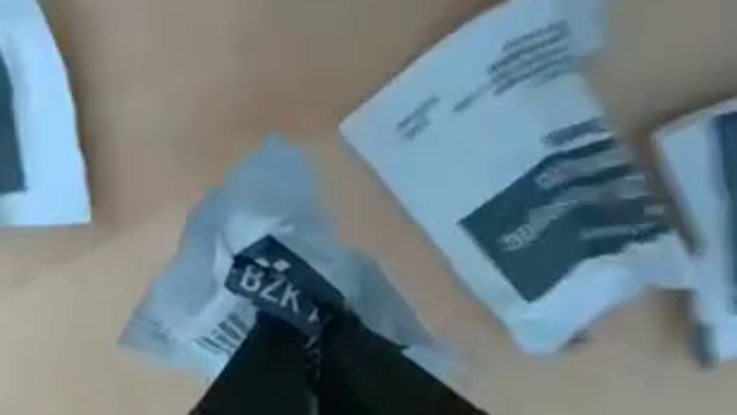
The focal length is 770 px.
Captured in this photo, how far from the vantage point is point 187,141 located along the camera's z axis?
0.399ft

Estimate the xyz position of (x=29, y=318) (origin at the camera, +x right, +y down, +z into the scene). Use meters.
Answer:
(-0.059, 0.020, 0.128)

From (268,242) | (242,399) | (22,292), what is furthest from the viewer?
(22,292)

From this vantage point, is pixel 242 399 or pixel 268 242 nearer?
pixel 242 399

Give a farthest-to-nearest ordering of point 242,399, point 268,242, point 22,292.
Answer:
point 22,292, point 268,242, point 242,399

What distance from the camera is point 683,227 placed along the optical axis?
5.32 inches

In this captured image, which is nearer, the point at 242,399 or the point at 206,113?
the point at 242,399

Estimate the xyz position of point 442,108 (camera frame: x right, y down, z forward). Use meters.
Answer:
(0.011, -0.015, 0.120)

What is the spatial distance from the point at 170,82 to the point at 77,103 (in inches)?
0.61

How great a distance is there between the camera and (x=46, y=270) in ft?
0.41

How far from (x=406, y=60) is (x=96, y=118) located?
0.05 m

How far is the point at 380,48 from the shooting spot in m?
0.12

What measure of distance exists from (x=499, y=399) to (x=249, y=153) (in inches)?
2.49

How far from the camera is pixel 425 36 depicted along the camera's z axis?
0.398ft

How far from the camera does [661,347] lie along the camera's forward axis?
0.14 meters

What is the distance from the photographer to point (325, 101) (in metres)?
0.12

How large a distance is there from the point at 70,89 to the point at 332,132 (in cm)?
4.2

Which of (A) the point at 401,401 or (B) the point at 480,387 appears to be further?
(B) the point at 480,387

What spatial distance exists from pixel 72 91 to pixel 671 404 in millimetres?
117

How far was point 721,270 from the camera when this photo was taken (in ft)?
0.45

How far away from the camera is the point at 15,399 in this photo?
0.13 metres

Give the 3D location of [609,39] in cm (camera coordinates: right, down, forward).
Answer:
(3.6, -2.6, 12.5)
